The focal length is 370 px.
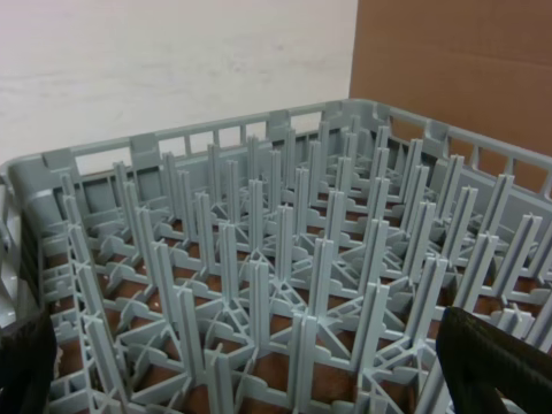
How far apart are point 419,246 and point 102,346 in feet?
0.872

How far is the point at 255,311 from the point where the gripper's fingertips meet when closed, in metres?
0.176

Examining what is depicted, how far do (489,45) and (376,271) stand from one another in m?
0.331

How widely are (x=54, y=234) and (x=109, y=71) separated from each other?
0.822ft

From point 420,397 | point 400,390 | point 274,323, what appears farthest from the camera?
point 274,323

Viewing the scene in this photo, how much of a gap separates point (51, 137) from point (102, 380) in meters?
0.416

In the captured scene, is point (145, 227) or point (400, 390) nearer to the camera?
point (400, 390)

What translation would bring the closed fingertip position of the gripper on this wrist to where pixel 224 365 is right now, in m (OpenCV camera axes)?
(-0.023, 0.057, 0.120)

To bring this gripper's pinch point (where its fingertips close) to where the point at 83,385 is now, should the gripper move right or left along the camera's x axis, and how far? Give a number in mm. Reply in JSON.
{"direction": "left", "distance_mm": 126}

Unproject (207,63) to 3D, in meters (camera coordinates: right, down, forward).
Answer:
(-0.108, -0.224, 0.576)

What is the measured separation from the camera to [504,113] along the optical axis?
1.514 feet

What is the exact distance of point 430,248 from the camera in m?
0.393

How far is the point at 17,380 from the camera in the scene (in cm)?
7.3

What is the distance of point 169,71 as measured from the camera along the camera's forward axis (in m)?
0.552

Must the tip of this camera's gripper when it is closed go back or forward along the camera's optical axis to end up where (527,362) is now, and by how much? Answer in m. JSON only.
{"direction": "back", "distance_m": 0.026}

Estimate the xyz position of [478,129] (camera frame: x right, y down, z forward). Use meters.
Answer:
(0.258, -0.099, 0.494)

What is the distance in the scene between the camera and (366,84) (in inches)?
26.79

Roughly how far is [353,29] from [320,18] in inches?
2.98

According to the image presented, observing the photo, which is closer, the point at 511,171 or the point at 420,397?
the point at 420,397

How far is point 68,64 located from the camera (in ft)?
1.586

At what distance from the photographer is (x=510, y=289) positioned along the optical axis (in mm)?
344

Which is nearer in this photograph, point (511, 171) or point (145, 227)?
point (145, 227)

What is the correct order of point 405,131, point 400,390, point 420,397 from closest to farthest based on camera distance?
point 420,397, point 400,390, point 405,131

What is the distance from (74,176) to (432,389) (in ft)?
1.286

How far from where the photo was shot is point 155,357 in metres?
0.258

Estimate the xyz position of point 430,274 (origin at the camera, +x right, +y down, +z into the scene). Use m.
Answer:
(0.103, 0.045, 0.258)

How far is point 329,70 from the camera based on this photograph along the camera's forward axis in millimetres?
690
